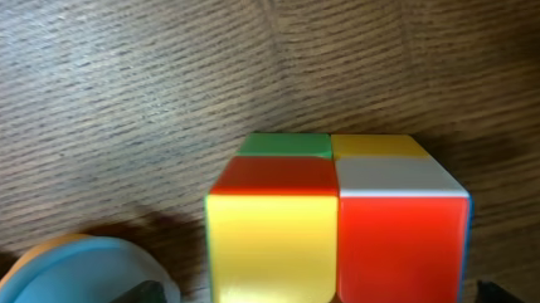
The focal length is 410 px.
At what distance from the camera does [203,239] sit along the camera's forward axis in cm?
13.8

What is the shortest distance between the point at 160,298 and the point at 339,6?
0.088 metres

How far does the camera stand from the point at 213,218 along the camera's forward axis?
7.9 cm

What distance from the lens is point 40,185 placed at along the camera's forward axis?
140 mm

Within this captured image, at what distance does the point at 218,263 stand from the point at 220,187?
0.015 m

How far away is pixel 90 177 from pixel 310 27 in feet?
0.275

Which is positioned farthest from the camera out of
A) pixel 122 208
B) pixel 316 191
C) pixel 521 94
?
pixel 122 208

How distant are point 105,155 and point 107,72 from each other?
0.085ft

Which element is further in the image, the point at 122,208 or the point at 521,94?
the point at 122,208

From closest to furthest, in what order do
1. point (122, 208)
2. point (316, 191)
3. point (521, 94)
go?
point (316, 191) → point (521, 94) → point (122, 208)

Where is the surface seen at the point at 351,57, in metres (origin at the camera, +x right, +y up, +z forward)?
(0.024, 0.027, 0.117)

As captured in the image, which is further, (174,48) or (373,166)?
(174,48)

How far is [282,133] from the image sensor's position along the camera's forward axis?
12.4 cm

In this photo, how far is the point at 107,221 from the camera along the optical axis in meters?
0.141

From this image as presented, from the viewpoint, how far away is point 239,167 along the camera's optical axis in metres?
0.091

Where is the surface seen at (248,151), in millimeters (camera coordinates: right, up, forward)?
(-5, 0, 104)

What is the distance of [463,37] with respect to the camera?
11.1 cm

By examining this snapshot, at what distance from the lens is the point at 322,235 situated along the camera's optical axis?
77mm

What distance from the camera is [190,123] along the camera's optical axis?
128 mm

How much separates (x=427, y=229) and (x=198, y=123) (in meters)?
0.078

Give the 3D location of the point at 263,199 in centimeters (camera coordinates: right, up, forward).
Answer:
(-0.1, -0.9, 7.7)

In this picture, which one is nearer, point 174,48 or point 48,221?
point 174,48

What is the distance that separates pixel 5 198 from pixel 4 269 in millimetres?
27
